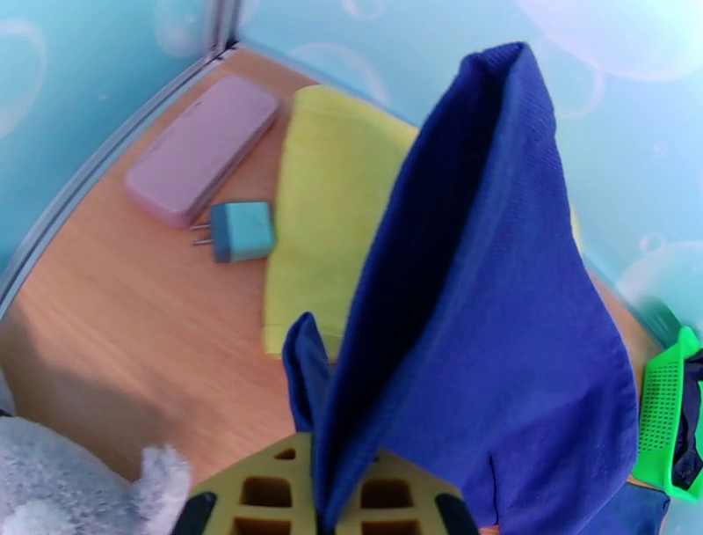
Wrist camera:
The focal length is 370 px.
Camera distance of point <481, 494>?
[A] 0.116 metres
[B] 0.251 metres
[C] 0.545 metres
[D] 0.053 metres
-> [B] 0.251 metres
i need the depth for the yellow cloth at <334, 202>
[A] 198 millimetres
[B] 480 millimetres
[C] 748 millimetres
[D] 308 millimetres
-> [D] 308 millimetres
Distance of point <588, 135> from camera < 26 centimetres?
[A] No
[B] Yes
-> [A] No
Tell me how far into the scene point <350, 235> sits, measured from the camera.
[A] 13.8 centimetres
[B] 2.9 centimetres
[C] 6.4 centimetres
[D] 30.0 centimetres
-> [D] 30.0 centimetres
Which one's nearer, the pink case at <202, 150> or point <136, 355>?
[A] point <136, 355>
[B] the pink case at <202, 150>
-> [A] point <136, 355>
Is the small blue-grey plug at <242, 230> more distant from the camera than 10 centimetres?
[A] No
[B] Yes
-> [B] Yes
